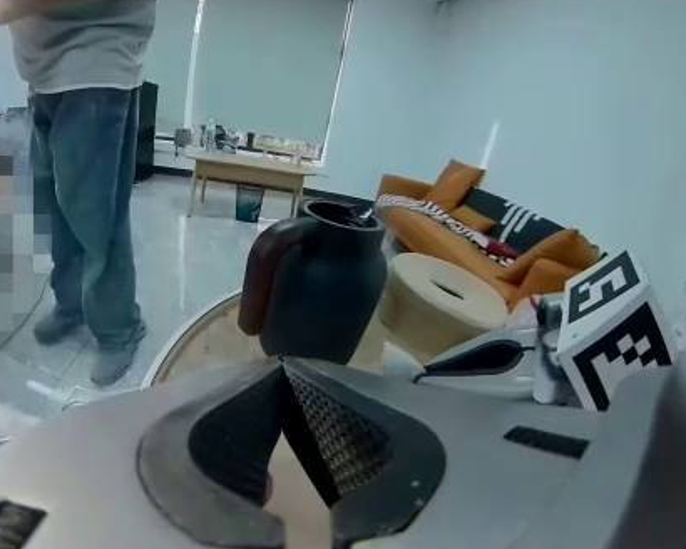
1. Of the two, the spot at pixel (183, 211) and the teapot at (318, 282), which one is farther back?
The spot at pixel (183, 211).
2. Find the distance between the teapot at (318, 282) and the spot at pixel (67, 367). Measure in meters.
Approximately 0.92 meters.
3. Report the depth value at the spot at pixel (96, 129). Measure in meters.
Approximately 0.32 meters.
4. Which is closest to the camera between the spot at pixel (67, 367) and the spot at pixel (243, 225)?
The spot at pixel (67, 367).
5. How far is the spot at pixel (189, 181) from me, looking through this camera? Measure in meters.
Approximately 2.45 meters.
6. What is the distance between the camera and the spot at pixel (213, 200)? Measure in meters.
Approximately 2.13 meters.
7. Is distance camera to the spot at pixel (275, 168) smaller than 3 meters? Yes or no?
Yes.
